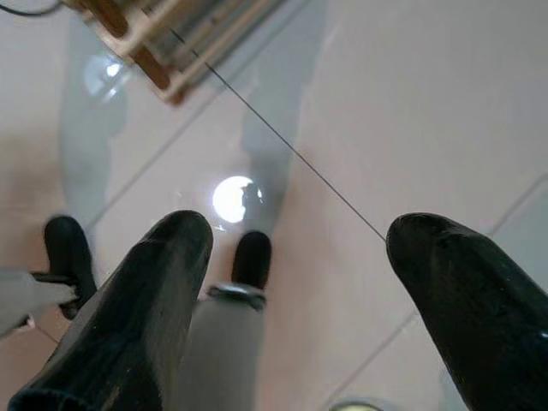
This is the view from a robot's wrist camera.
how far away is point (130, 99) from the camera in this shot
around 655 mm
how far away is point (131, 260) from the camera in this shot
around 69 mm
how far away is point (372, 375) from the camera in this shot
around 680 mm
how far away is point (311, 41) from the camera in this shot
around 649 mm
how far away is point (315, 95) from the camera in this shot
around 651 mm
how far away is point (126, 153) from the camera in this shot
around 659 mm
